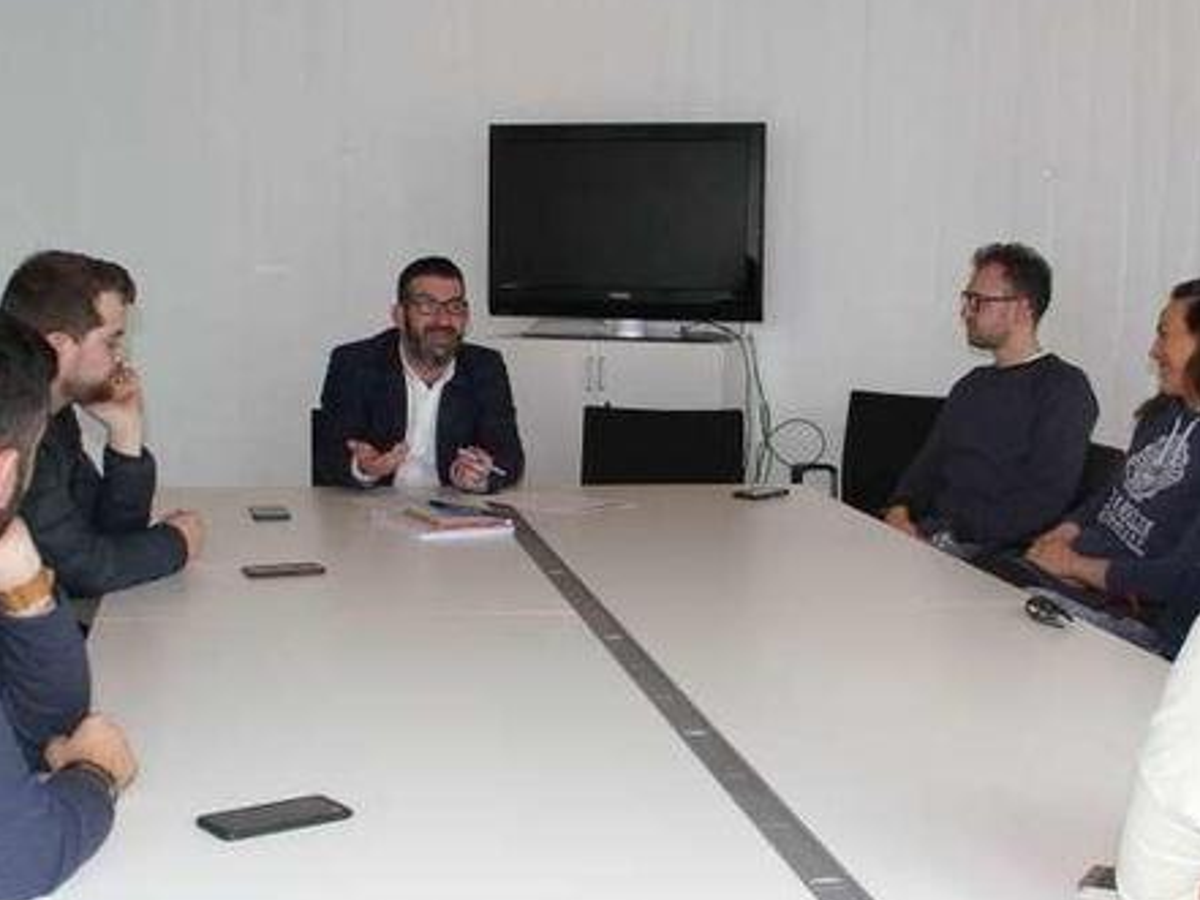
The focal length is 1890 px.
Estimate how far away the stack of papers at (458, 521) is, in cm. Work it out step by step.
Opposite edges: (409, 521), (513, 522)
Actual span ≈ 23.7 cm
Span in pixels = √((513 − 409)² + (522 − 521)²) = 104 px
Distance = focal length × actual span ÷ span in pixels = 1890 × 23.7 ÷ 104 = 430.7 cm
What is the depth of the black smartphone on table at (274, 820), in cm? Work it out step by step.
Opposite edges: (201, 830), (347, 805)
Actual span ≈ 16.3 cm
Span in pixels = √((347 − 201)² + (830 − 805)²) = 148 px
Distance = focal length × actual span ÷ span in pixels = 1890 × 16.3 ÷ 148 = 208.2 cm
